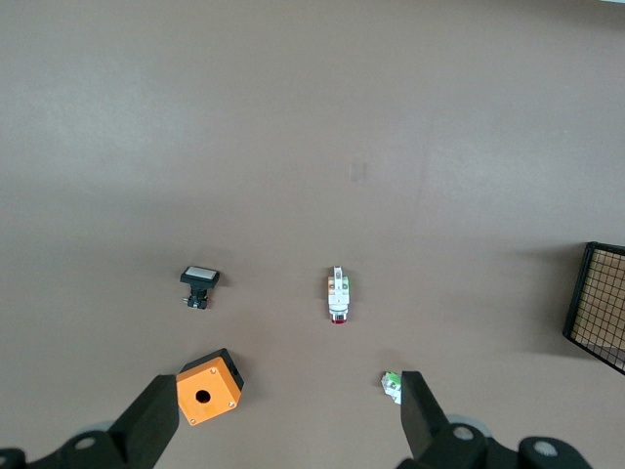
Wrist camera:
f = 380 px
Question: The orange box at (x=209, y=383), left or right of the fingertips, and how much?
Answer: Left 144 millimetres

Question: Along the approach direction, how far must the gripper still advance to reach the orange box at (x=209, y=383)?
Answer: 366 millimetres

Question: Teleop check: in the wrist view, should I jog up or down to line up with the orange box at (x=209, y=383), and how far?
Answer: Down 180 millimetres

